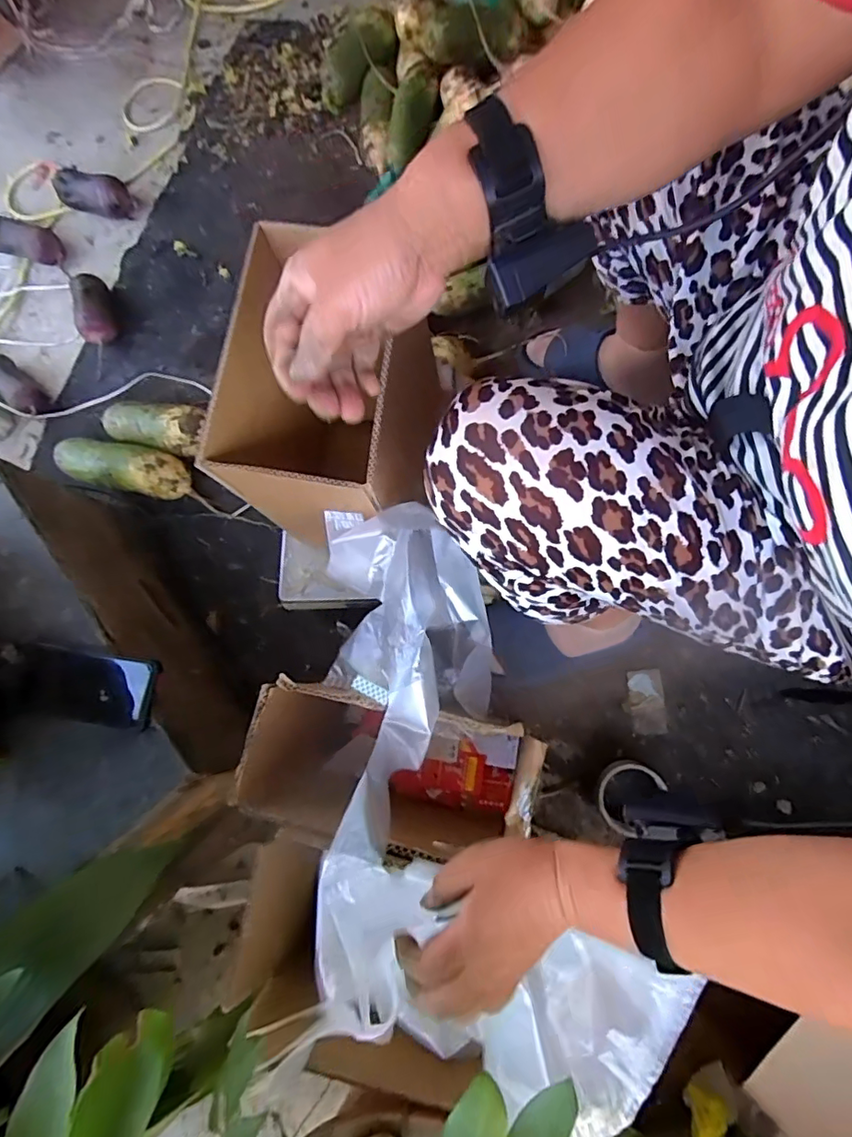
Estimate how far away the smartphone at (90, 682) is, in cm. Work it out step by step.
Edge pixels: (23, 677), (153, 699)
True size across the view ~ 14.7 cm
Size in pixels = sqrt((153 - 23)**2 + (699 - 677)**2) = 132 px
Focal length ~ 540 px
Distance = focal length * true size / size in pixels = 540 * 14.7 / 132 = 60.1 cm
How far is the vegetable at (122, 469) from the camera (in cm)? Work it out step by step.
Edge pixels: (52, 455), (191, 480)
True size across the view ~ 22.3 cm
Size in pixels = sqrt((191 - 52)**2 + (480 - 455)**2) = 141 px
Distance = focal length * true size / size in pixels = 540 * 22.3 / 141 = 85.4 cm
